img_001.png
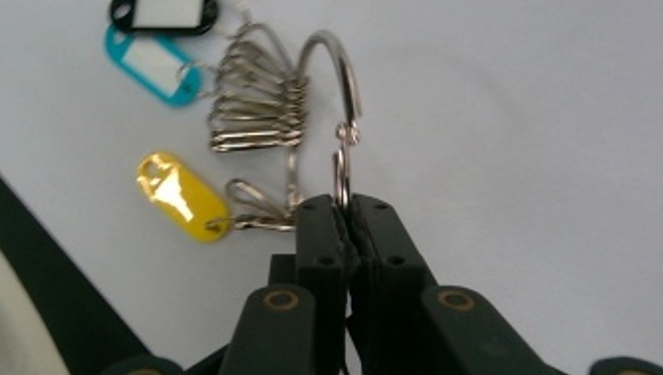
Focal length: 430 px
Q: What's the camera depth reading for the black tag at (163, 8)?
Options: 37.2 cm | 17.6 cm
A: 17.6 cm
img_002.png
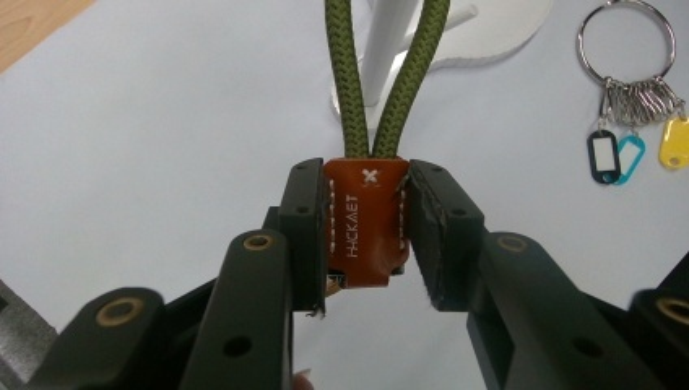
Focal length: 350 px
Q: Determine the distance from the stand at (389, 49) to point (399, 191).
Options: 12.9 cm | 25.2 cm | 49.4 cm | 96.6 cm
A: 12.9 cm
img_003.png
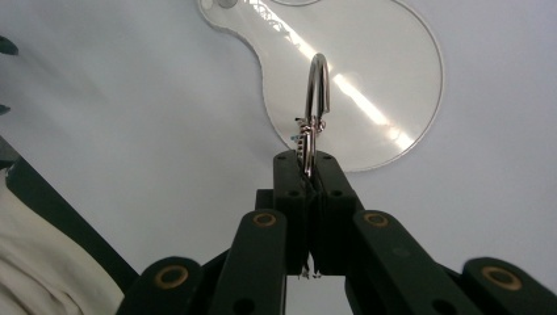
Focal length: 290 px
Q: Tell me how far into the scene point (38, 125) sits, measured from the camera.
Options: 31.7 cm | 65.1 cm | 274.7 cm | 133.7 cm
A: 31.7 cm
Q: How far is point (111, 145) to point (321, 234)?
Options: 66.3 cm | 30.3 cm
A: 30.3 cm
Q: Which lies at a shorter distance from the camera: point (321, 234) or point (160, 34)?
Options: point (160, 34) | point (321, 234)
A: point (321, 234)
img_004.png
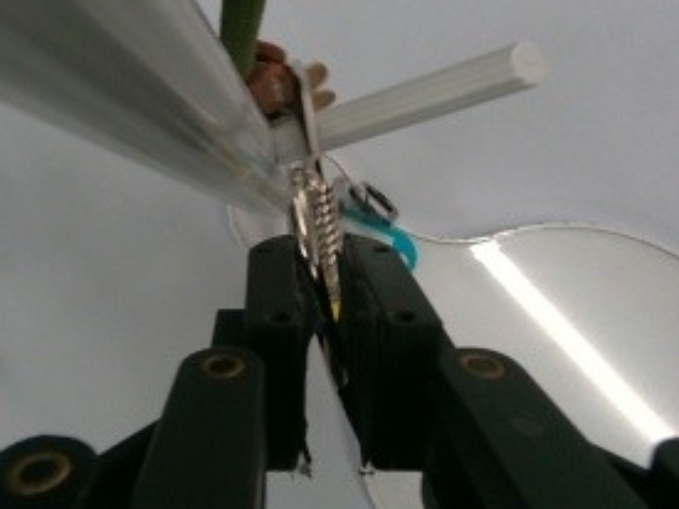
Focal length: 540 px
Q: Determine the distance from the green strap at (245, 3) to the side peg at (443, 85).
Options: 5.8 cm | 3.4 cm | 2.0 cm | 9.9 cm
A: 3.4 cm
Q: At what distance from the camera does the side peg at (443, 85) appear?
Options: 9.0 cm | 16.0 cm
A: 9.0 cm
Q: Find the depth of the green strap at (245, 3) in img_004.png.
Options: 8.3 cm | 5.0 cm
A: 8.3 cm
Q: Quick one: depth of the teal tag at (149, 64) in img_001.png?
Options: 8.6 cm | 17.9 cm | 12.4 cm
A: 17.9 cm
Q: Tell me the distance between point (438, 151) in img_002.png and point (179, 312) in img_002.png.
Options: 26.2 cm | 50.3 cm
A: 26.2 cm
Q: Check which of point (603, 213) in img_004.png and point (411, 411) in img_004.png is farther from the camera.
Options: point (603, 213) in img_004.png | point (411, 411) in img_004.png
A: point (603, 213) in img_004.png
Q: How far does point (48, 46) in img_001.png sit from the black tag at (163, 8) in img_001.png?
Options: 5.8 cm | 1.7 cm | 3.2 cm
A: 5.8 cm
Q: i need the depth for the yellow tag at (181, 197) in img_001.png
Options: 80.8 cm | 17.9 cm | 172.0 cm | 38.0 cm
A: 17.9 cm
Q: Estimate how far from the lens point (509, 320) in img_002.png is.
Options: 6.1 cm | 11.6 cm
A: 6.1 cm
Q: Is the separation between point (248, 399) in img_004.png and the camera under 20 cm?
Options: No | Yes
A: Yes
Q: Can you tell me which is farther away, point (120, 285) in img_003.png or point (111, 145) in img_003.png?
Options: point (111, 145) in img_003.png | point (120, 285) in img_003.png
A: point (120, 285) in img_003.png
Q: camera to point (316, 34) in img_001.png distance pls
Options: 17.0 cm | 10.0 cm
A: 17.0 cm
